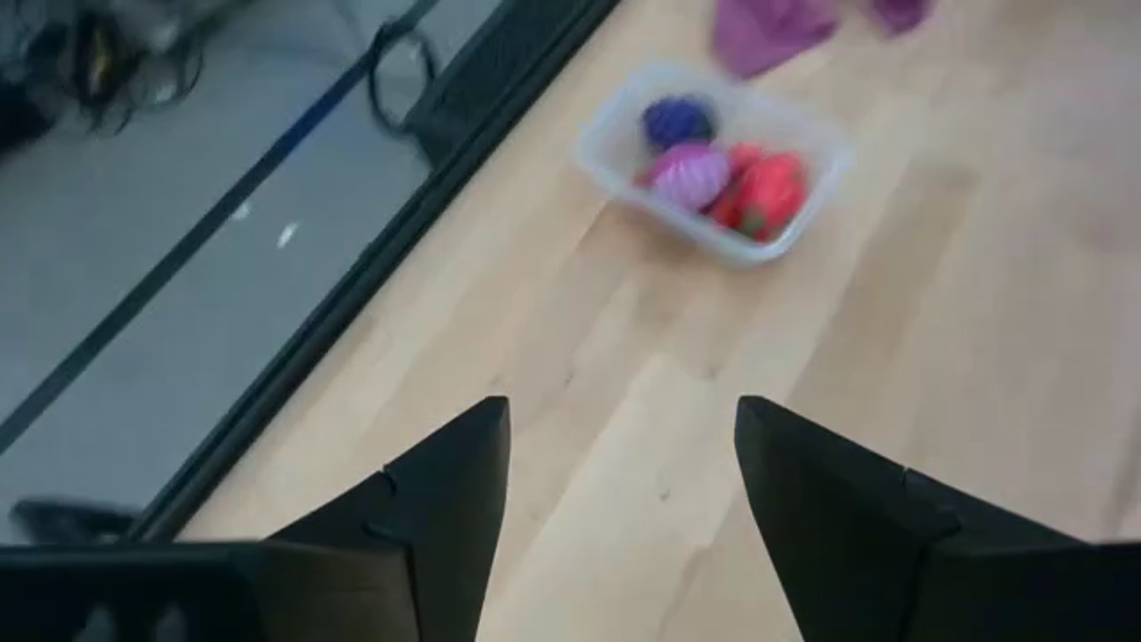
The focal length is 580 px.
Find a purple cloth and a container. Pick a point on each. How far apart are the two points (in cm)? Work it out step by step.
Purple cloth: pixel (767, 29), depth ~ 51.2 cm
Container: pixel (762, 118), depth ~ 48.3 cm
Offset across the image ~ 9.2 cm
Depth offset = 51.2 - 48.3 = 2.9 cm
Total distance = sqrt(offset across the image**2 + depth offset**2) = sqrt(9.2**2 + 2.9**2) = 9.6 cm
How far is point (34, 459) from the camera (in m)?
1.375
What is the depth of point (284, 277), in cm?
150.2
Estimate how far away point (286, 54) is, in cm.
185.5
